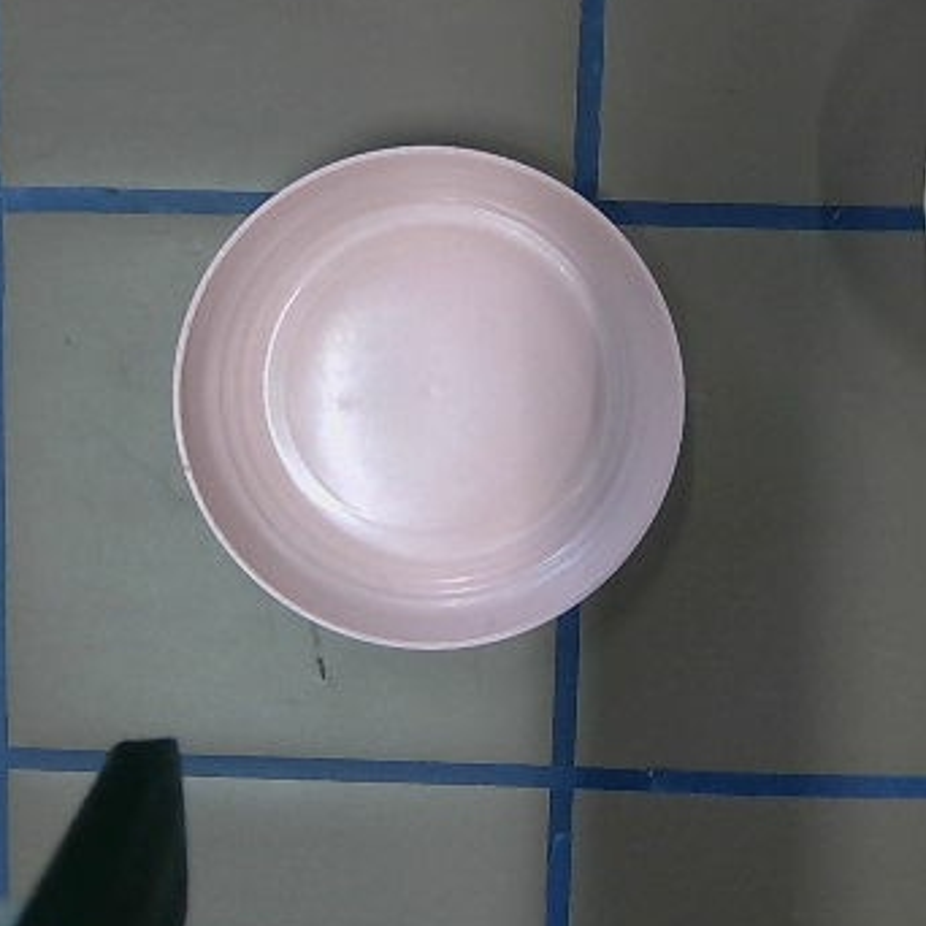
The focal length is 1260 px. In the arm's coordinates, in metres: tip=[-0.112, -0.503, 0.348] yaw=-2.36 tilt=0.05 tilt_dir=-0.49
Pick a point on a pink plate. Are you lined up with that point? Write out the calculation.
Pink plate: at (429, 393)
Going straight down, the gripper lands at: (511, 397)
Error right in the picture ≈ -0.033 m
Error up in the picture ≈ 0.002 m
Picture right, in the arm's axes = (cos(yaw), sin(yaw)) = (cos(-2.36), sin(-2.36)) = (-0.710, -0.704)
Picture up, in the arm's axes = (-sin(yaw), cos(yaw)) = (0.704, -0.710)
Move = error right × picture right + error up × picture up = -0.033 × (-0.710, -0.704) + 0.002 × (0.704, -0.710) = (0.025, 0.022) m
Goal = tip + move = (-0.112, -0.503) + (0.025, 0.022) = (-0.087, -0.481) m
Distance to move = √(0.025² + 0.022²) = 0.033 m
Lined up (within 0.02 m)? 0.033 ≥ 0.02, so no
